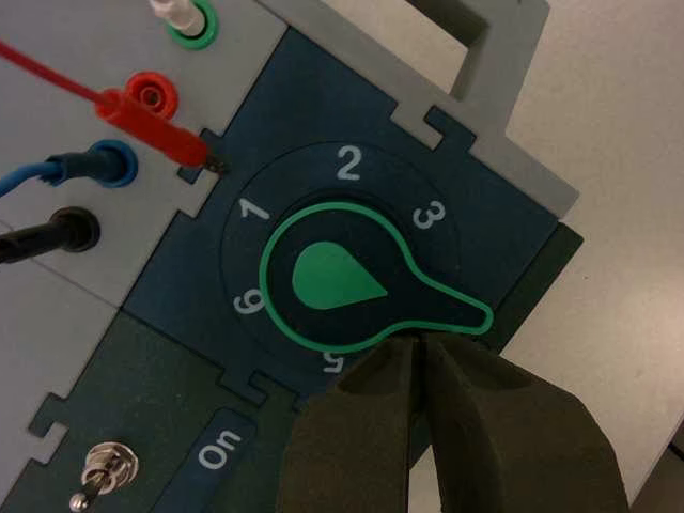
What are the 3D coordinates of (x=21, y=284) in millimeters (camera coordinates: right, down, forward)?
(-97, 9, 150)

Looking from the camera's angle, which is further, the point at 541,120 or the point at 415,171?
the point at 541,120

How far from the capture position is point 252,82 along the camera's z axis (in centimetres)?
13.4

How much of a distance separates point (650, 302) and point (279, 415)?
0.20m

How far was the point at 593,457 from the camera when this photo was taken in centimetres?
6.6

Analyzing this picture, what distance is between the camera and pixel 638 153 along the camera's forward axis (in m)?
0.22

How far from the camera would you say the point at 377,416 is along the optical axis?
79 mm

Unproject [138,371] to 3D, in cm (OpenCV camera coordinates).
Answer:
(-6.4, 3.7, 15.4)

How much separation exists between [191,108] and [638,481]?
0.997 ft

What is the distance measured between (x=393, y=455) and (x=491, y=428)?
17mm

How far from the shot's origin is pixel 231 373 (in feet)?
0.50

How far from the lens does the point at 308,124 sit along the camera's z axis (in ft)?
0.44

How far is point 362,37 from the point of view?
0.13 meters

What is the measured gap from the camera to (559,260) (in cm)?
14.1

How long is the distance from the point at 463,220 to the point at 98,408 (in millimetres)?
132

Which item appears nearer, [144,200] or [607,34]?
[144,200]

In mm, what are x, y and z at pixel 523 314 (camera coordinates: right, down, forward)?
(59, 19, 145)

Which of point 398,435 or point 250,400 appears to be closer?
point 398,435

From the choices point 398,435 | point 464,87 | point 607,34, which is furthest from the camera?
point 607,34

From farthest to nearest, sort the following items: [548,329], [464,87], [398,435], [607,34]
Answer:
1. [548,329]
2. [607,34]
3. [464,87]
4. [398,435]

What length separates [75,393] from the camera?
15.6 cm

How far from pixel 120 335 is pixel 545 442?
130mm

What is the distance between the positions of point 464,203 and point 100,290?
0.375 feet
